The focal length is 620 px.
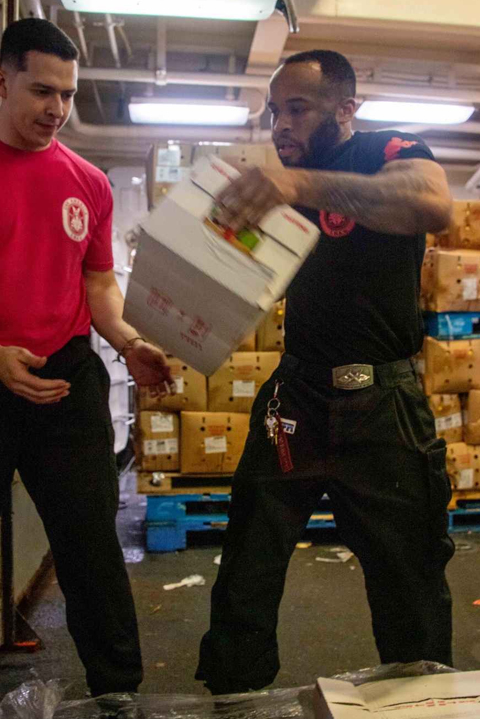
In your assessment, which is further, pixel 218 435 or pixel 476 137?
pixel 476 137

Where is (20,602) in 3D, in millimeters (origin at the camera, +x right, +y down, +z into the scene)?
(-1013, 1121, 2868)

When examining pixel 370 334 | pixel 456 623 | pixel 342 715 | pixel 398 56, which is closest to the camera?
pixel 342 715

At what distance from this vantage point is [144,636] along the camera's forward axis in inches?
107

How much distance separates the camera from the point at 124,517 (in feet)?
14.7

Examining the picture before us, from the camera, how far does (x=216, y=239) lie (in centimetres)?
116

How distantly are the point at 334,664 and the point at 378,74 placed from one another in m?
4.64

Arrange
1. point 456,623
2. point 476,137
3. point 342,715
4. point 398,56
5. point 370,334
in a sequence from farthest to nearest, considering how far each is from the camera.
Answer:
point 476,137 → point 398,56 → point 456,623 → point 370,334 → point 342,715

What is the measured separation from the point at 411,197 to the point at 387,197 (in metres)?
0.05

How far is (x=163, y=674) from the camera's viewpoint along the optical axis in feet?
7.85

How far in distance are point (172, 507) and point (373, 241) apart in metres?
2.76

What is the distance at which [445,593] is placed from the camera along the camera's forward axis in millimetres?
1521

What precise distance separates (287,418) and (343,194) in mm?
617

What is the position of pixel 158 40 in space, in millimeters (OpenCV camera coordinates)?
(-631, -2490, 4827)

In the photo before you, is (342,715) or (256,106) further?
(256,106)

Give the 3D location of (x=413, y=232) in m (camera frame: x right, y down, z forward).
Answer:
(0.34, -0.25, 1.24)

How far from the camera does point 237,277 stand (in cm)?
115

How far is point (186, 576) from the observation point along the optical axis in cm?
339

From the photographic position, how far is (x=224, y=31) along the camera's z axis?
5.28 meters

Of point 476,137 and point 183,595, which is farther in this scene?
point 476,137

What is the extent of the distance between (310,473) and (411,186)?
73 cm

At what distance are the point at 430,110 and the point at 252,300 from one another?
4904mm

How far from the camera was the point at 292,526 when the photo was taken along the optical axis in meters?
1.57
